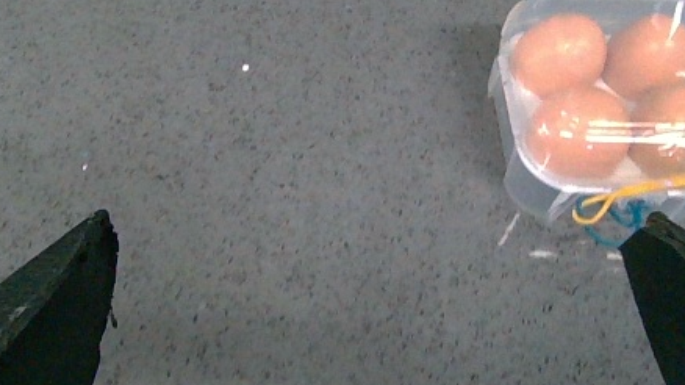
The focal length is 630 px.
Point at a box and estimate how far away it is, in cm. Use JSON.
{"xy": [681, 158], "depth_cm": 26.0}
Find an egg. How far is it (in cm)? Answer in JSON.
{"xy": [559, 55], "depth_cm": 28.8}
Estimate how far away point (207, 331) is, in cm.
25.9
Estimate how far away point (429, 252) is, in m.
0.283
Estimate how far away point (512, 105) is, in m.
0.287
